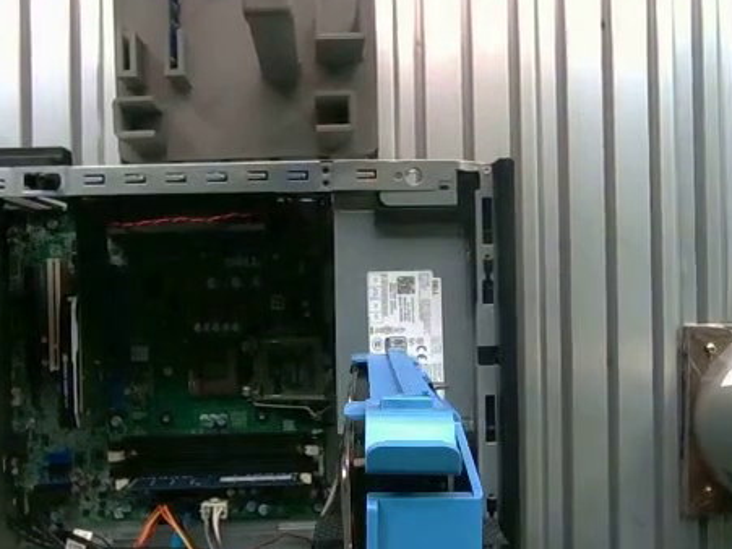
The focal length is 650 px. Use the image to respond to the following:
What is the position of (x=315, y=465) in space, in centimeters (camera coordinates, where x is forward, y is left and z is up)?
(49.3, 3.9, -14.8)

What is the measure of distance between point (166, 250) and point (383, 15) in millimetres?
263

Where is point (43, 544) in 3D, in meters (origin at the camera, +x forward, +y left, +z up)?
(0.436, 0.225, -0.188)

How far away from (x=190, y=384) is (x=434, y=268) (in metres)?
0.234

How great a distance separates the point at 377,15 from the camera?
0.541 metres

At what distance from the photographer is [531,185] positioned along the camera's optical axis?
1.780ft

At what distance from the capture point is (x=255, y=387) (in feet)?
1.636

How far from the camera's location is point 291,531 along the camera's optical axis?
509mm

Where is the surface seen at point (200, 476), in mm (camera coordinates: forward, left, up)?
(485, 127, -155)

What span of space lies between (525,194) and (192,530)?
1.221 feet

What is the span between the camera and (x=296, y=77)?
52.4cm

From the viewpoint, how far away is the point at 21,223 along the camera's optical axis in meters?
0.496

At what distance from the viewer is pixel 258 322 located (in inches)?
19.80

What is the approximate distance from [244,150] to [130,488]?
0.278 metres

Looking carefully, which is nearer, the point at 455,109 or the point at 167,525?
the point at 167,525

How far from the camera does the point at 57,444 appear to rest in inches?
19.37

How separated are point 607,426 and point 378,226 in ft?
0.986

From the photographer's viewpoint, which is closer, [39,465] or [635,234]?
[39,465]

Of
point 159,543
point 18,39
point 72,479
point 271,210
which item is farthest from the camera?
point 18,39

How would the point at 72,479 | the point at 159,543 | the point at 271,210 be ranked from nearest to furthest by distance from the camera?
the point at 271,210 < the point at 159,543 < the point at 72,479

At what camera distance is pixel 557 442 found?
1.758ft

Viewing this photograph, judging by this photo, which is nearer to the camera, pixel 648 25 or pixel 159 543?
pixel 159 543

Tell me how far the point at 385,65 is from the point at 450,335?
0.269 metres
